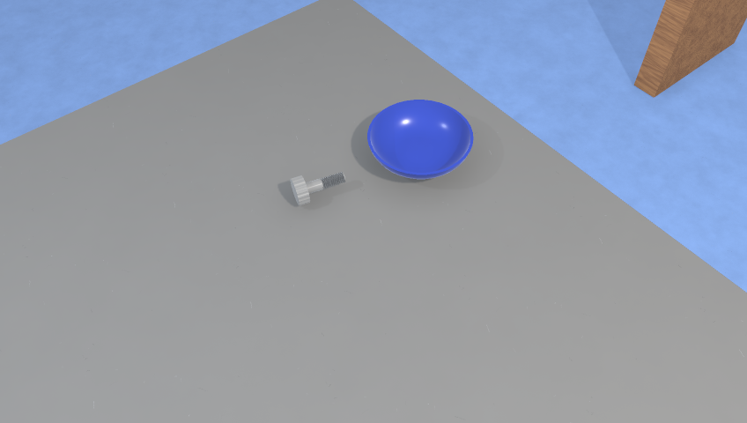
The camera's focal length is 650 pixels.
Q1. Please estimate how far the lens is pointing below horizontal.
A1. 51 deg

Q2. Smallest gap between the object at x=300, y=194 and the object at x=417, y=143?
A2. 3.6 cm

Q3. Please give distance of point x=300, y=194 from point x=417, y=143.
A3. 14.8 cm

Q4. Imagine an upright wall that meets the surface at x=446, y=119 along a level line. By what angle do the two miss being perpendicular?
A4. 55 deg

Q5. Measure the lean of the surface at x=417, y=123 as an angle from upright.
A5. 54 deg

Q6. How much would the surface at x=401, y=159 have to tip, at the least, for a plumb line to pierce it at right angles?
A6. 0 deg

